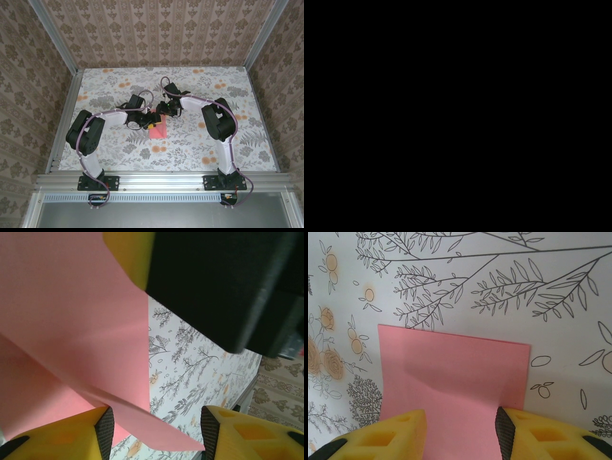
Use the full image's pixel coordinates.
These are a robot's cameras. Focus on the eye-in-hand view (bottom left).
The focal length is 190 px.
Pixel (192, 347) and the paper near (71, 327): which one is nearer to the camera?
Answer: I'd say the paper near (71, 327).
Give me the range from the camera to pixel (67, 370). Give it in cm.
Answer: About 9.9 centimeters.
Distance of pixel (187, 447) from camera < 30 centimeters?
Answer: Yes
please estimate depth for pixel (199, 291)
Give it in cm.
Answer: 5.0 centimeters or so.
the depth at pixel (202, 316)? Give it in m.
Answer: 0.053 meters, roughly.
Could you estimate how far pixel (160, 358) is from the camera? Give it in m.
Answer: The depth is 0.163 meters.
